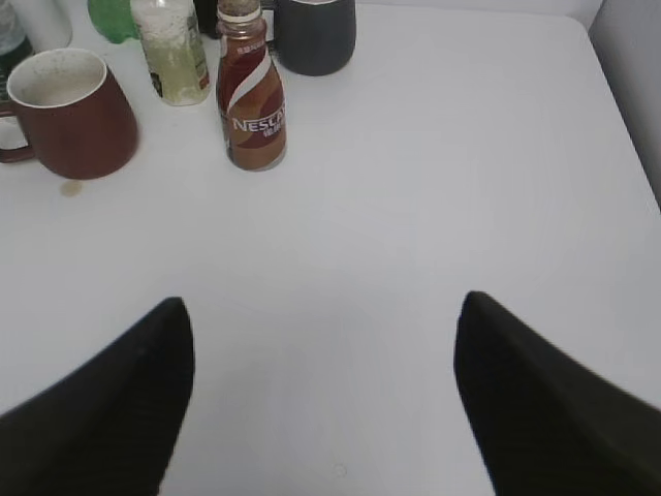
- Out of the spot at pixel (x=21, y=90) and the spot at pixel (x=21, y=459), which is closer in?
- The spot at pixel (x=21, y=459).
